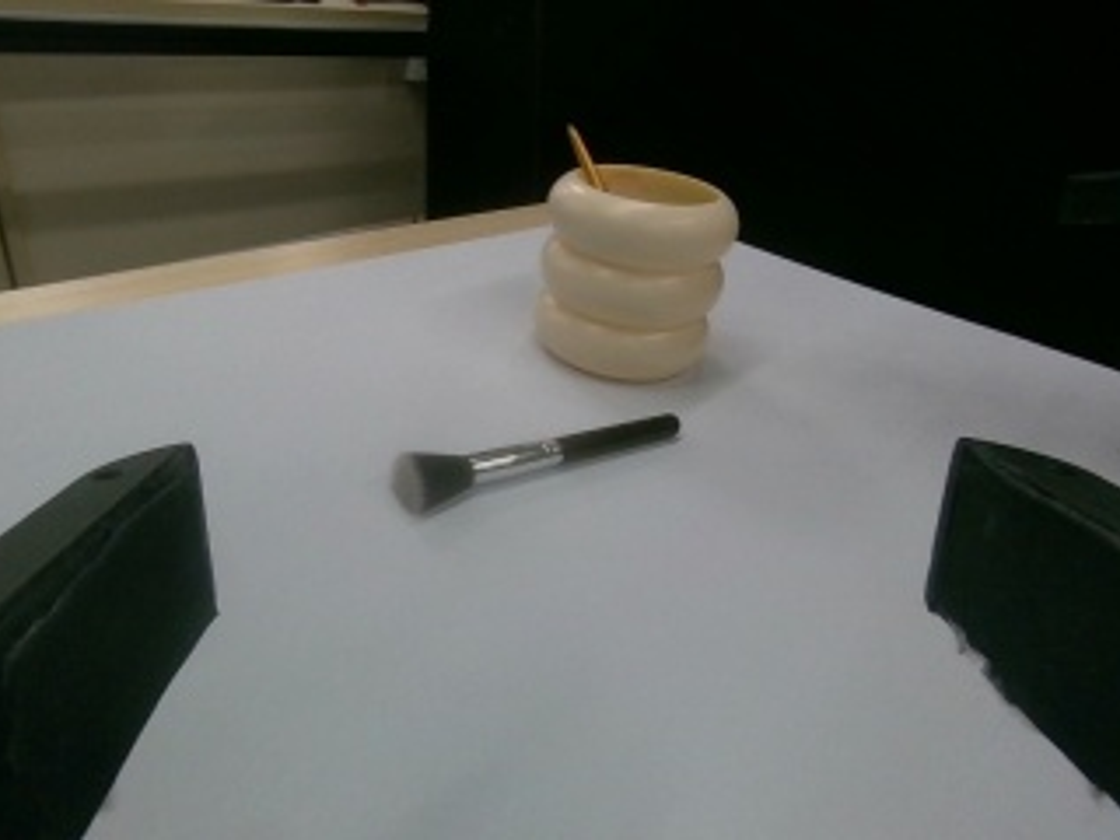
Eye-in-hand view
| depth reading for the black-handled makeup brush (millimeters) | 332 |
| true width of the cream ribbed holder (millimeters) | 93 |
